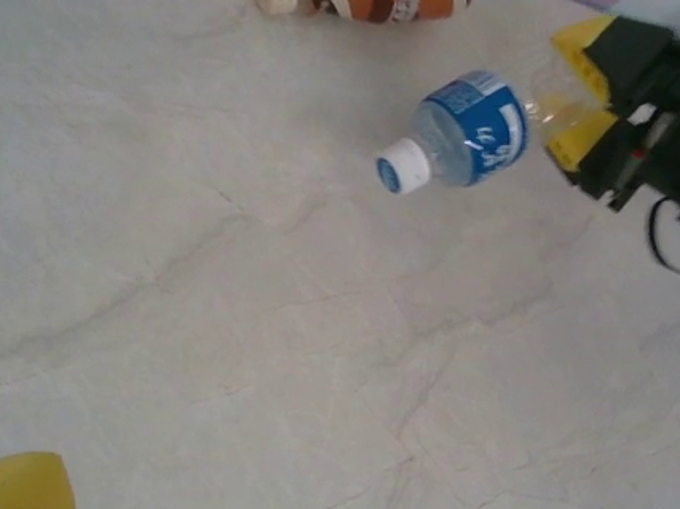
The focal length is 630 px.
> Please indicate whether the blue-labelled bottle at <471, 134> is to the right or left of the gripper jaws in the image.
right
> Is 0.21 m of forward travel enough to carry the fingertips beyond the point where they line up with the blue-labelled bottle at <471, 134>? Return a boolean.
false
